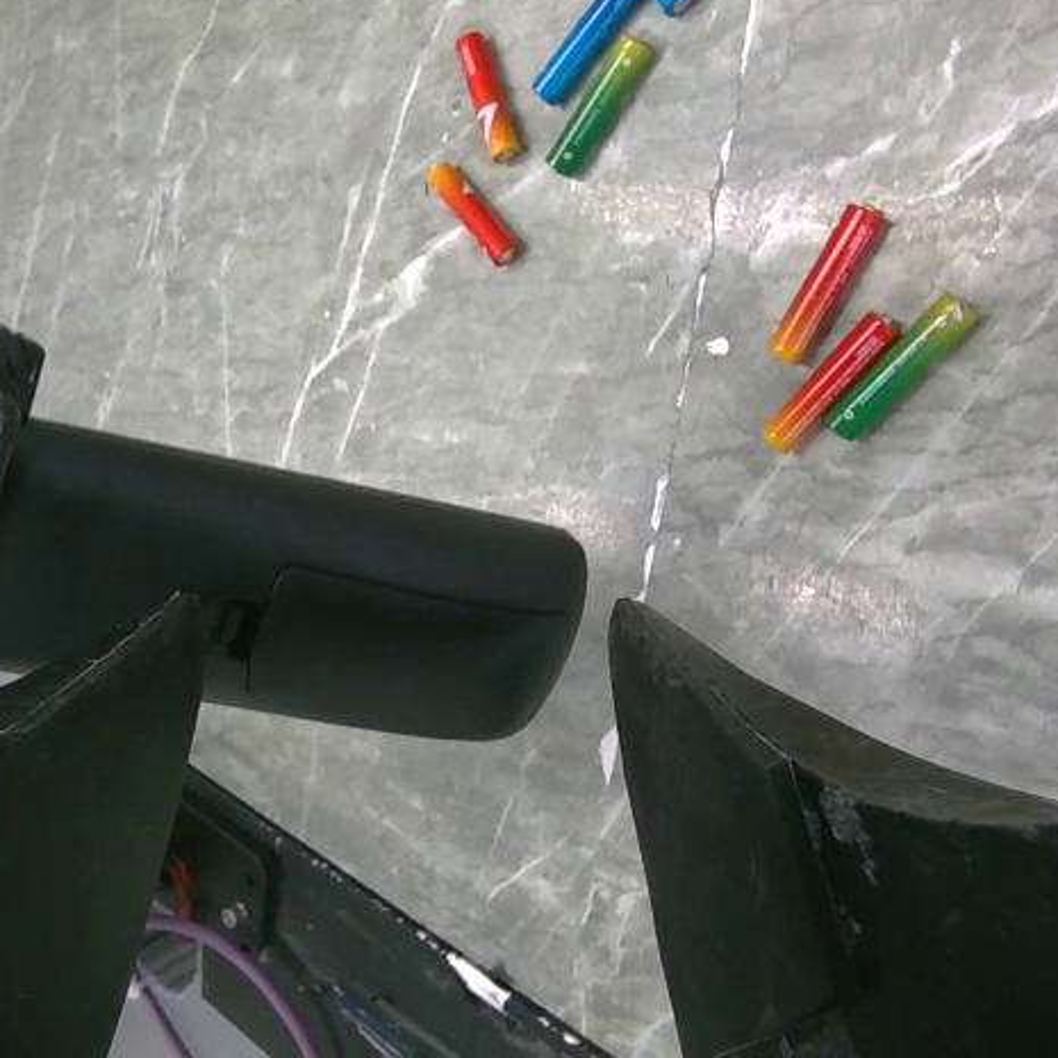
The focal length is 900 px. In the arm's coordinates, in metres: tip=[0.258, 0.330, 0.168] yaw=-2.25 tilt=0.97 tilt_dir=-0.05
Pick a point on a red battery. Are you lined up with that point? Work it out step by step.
Red battery: pixel (856, 237)
Spot straight below the gripper: (455, 602)
Error right in the image: about 0.024 m
Error up in the image: about 0.076 m
Image right, in the arm's axes = (cos(yaw), sin(yaw)) = (cos(-2.25), sin(-2.25)) = (-0.628, -0.778)
Image up, in the arm's axes = (-sin(yaw), cos(yaw)) = (0.778, -0.628)
Move = error right * image right + error up * image up = 0.024 * (-0.628, -0.778) + 0.076 * (0.778, -0.628) = (0.044, -0.066) m
Target = tip + move = (0.258, 0.330) + (0.044, -0.066) = (0.302, 0.264) m
Distance to move = sqrt(0.044^2 + (-0.066)^2) = 0.079 m
Lined up (within 0.02 m)? 0.079 >= 0.02, so no
